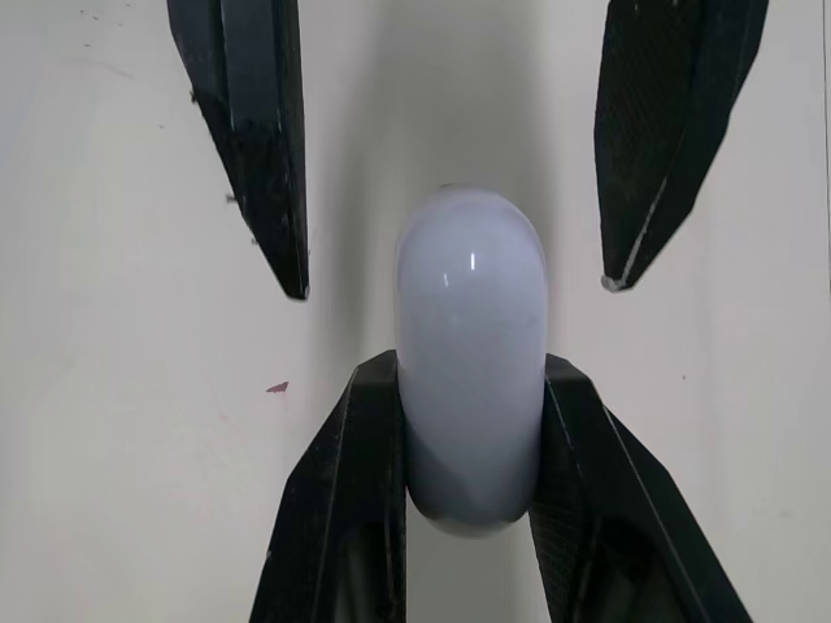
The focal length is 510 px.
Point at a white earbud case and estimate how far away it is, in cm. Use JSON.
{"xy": [469, 299], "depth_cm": 6.5}
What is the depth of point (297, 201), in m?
0.075
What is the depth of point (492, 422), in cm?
6.8
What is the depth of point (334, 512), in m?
0.060
